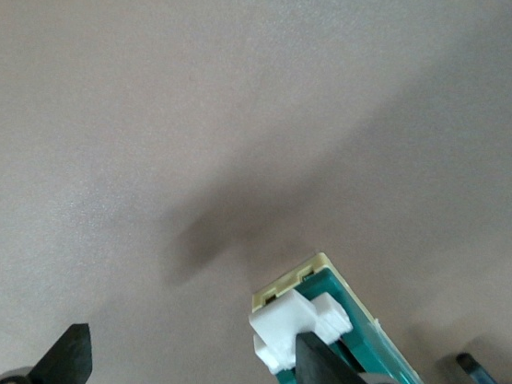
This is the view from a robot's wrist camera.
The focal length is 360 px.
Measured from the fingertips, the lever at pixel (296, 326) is 48 mm away.
